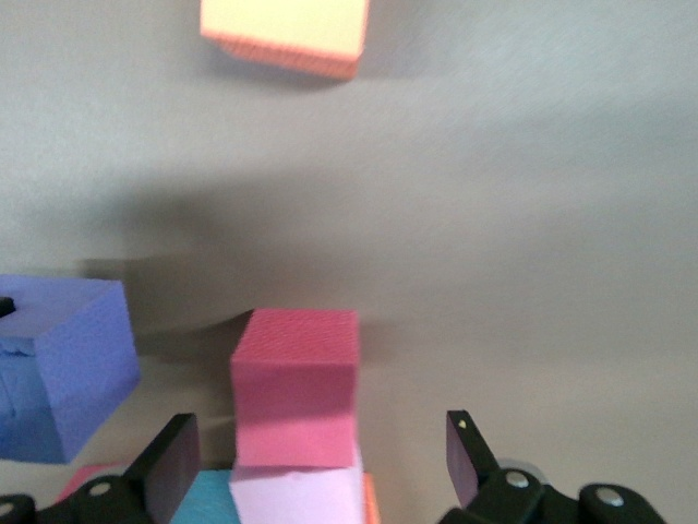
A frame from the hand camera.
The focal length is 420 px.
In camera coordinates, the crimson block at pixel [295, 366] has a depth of 18.8 cm.
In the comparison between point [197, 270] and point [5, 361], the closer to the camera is point [5, 361].
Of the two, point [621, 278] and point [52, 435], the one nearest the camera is point [52, 435].
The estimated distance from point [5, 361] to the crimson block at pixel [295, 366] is 10.8 cm.
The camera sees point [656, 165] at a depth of 23.1 cm.
